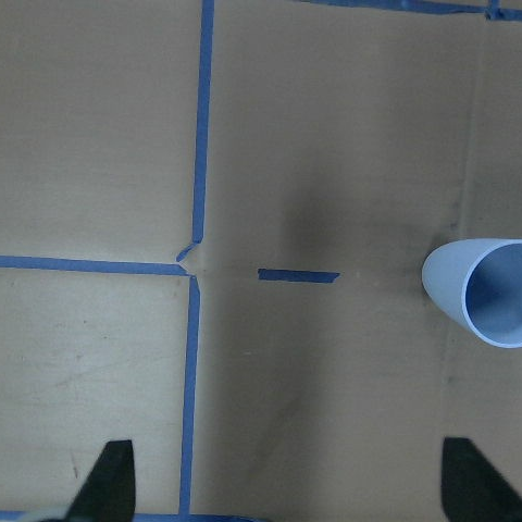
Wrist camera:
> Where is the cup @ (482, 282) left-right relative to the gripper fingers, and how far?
7.7in right.
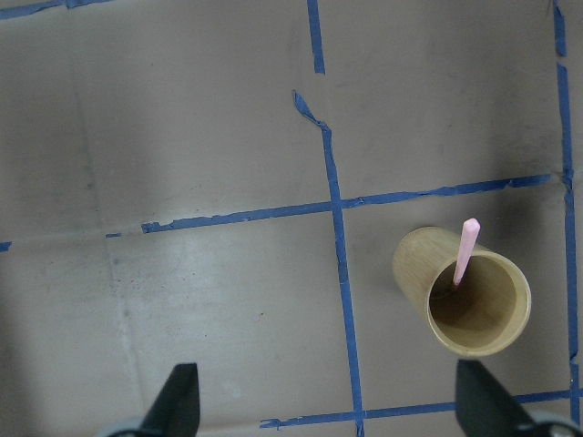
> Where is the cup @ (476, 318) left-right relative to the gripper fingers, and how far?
5.8in right.
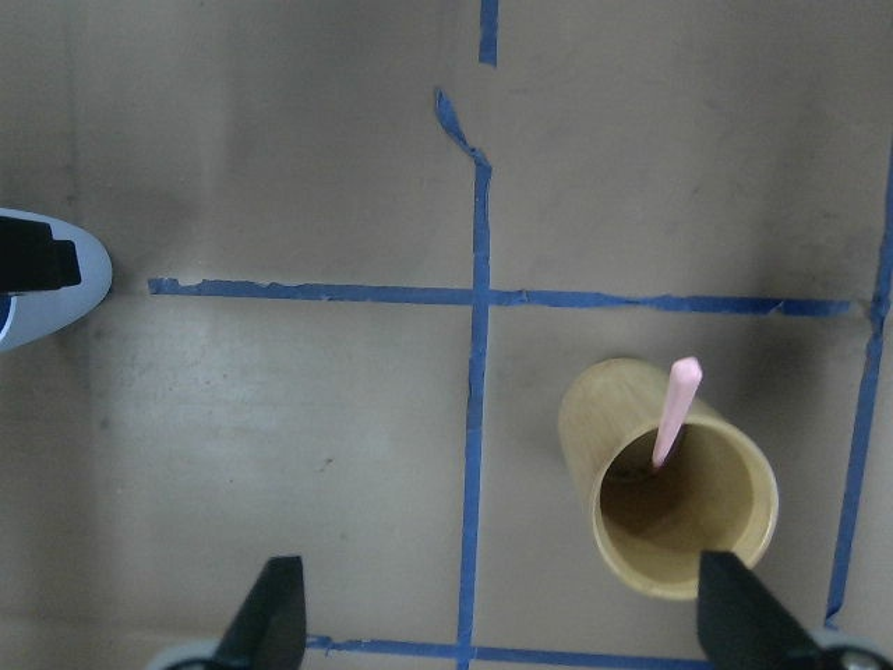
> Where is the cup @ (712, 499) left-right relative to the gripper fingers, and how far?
4.6in right.
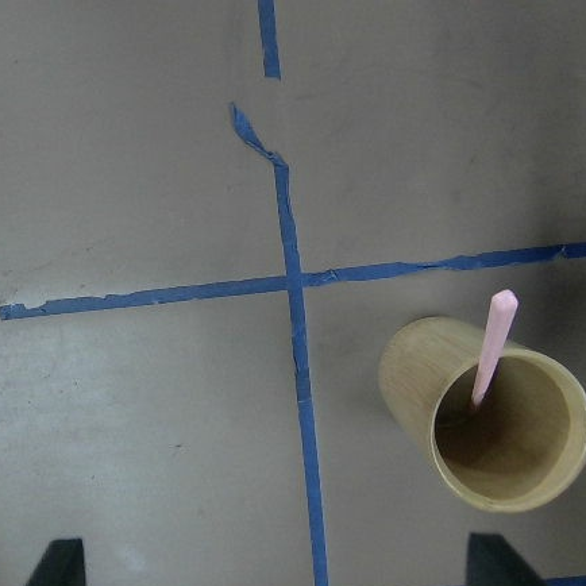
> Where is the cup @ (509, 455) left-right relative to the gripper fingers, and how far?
5.8in right.
